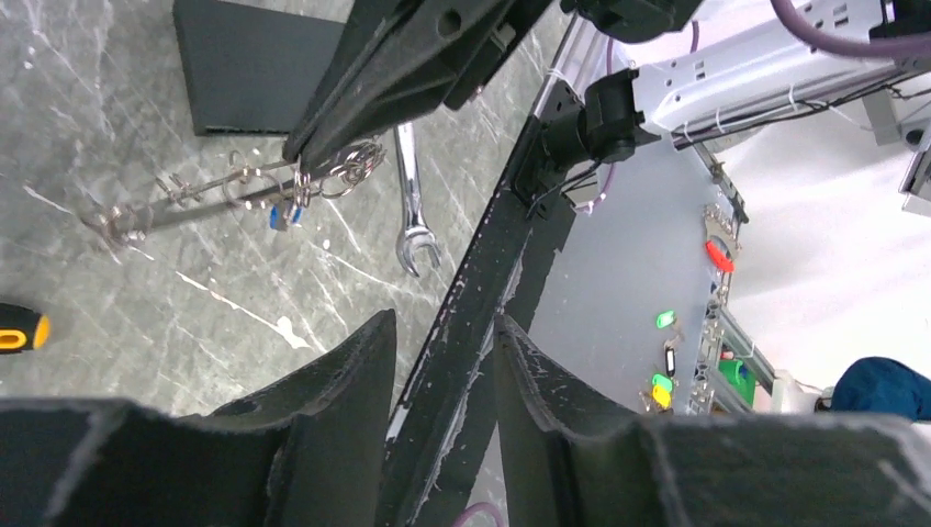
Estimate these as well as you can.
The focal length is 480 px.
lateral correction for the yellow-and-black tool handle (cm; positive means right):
-25.0
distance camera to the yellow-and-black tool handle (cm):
27.2
